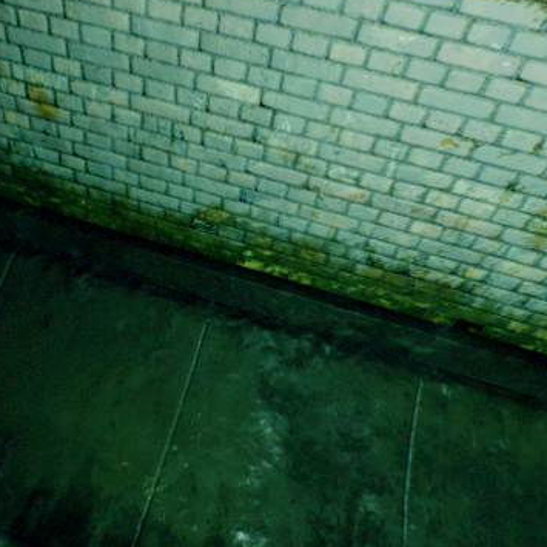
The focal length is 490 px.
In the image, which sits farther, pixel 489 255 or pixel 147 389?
pixel 147 389

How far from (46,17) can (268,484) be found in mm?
2504

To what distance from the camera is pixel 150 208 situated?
271 cm

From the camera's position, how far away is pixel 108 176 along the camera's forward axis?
2600 mm

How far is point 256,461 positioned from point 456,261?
146 cm

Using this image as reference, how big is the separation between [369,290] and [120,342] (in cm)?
145

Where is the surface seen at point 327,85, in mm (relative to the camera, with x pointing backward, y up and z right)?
(-2074, 807, 219)

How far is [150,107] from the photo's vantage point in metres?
2.27

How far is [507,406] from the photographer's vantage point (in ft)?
9.79

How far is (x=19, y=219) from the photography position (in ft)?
9.18

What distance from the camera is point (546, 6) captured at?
177 cm

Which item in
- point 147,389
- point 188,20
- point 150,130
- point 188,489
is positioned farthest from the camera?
point 147,389

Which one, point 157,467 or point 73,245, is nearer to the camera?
point 157,467

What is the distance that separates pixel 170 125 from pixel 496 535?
261 centimetres

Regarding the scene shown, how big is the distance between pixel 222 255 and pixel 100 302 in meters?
0.78

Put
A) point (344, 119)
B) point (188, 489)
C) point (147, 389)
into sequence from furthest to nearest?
1. point (147, 389)
2. point (188, 489)
3. point (344, 119)

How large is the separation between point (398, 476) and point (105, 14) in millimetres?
2694

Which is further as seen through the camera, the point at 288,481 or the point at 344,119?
the point at 288,481

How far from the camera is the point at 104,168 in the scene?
2567 mm

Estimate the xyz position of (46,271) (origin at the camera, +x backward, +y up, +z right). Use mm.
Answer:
(-2859, 15, -1385)

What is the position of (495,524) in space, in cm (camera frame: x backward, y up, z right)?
(-279, -125, 109)

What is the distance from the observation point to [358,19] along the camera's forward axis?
1870mm

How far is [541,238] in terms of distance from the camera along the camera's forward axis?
2.45m
